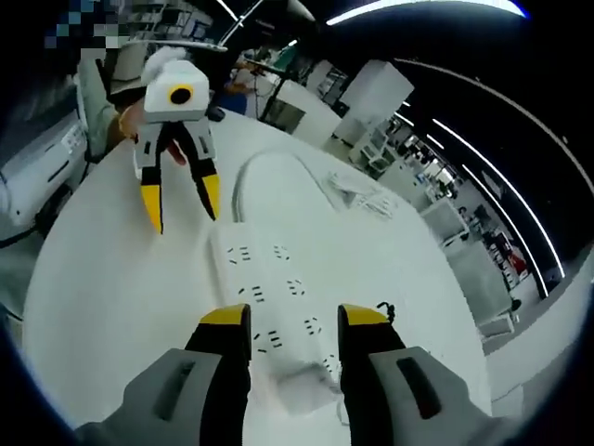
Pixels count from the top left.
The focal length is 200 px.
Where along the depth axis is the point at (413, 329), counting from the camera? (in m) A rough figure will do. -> 0.29 m.
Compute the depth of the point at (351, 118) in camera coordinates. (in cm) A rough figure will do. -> Looks like 389 cm.
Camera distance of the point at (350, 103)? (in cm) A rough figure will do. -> It's about 388 cm away.
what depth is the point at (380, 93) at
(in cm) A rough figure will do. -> Around 350 cm.
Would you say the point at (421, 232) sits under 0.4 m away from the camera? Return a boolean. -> False
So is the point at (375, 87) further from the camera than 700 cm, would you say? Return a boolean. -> False
